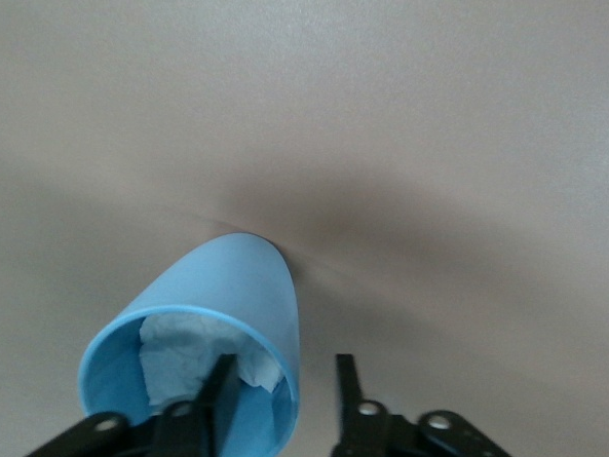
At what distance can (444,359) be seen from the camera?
0.840 ft

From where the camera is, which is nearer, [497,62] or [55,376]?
[497,62]

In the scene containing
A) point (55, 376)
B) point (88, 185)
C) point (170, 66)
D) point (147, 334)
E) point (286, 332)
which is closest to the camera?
point (286, 332)

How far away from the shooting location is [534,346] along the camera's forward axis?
0.819 ft

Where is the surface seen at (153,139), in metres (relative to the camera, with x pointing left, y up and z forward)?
(0.082, 0.048, 0.216)

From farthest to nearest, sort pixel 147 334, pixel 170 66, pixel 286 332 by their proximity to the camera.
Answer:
pixel 170 66 > pixel 147 334 > pixel 286 332

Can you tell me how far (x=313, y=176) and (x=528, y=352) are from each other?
0.586ft

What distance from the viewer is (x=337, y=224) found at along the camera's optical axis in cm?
22.8

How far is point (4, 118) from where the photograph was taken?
0.708 feet

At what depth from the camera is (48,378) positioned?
0.28m

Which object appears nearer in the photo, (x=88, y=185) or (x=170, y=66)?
(x=170, y=66)

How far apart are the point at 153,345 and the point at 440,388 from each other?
187mm

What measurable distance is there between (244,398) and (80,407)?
17.1 centimetres

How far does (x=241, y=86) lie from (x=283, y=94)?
0.072 ft

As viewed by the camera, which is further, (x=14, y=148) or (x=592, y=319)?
(x=592, y=319)

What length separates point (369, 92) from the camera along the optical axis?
20.3cm

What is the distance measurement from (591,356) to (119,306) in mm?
303

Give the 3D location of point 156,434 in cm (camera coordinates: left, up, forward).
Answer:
(3.9, -5.4, 10.4)

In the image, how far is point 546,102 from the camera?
0.657 ft

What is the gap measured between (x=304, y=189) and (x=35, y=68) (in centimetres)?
15.3

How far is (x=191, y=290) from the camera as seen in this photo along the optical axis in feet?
0.47

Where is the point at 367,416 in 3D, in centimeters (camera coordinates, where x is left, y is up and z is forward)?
(-1.8, -5.3, 11.2)

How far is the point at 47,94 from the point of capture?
0.21 m
